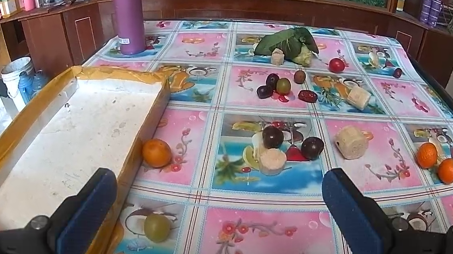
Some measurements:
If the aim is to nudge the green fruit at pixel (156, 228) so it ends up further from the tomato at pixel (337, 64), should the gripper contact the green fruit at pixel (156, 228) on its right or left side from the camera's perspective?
right
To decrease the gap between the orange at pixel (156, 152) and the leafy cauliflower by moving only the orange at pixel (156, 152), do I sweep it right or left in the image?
right
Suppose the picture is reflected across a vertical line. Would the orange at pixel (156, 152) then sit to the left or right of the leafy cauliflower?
right
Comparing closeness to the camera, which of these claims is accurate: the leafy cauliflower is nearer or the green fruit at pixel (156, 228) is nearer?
the green fruit is nearer
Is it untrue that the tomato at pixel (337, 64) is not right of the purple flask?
yes
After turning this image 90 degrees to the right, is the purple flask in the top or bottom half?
top
